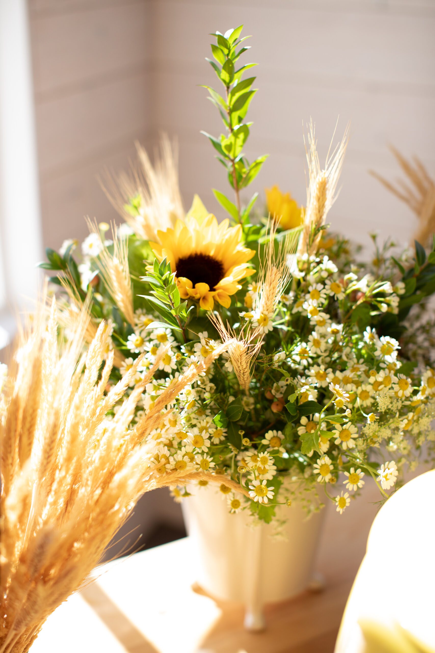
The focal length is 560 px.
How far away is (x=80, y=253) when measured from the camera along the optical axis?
3.65 feet

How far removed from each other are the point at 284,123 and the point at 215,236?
81 centimetres

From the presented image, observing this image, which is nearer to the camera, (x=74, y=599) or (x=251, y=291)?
(x=251, y=291)

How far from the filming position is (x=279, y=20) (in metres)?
1.14

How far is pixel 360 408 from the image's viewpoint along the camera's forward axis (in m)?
0.50

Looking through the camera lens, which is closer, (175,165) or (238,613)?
(238,613)

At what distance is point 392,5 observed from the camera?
3.36 feet

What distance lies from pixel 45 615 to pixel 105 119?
1.08 metres

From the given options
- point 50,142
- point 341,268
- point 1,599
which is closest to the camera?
point 1,599

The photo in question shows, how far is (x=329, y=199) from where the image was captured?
19.9 inches

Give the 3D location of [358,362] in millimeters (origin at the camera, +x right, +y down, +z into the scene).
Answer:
(131, 33, 521)

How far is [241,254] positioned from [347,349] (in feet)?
0.42

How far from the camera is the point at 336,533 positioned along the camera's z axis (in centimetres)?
78

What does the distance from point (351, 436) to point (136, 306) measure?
25cm

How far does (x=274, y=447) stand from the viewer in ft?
1.58

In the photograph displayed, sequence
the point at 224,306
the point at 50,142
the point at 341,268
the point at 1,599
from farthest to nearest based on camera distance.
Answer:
1. the point at 50,142
2. the point at 341,268
3. the point at 224,306
4. the point at 1,599

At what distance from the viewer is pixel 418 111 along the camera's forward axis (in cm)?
107

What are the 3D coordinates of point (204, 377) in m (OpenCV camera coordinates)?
(-0.01, 0.04, 0.49)

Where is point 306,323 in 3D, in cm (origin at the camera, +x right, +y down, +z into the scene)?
(9, 0, 56)

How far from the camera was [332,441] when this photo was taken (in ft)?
1.67

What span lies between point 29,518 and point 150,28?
1230mm

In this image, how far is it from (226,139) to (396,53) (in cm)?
70

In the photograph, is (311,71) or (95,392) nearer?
(95,392)
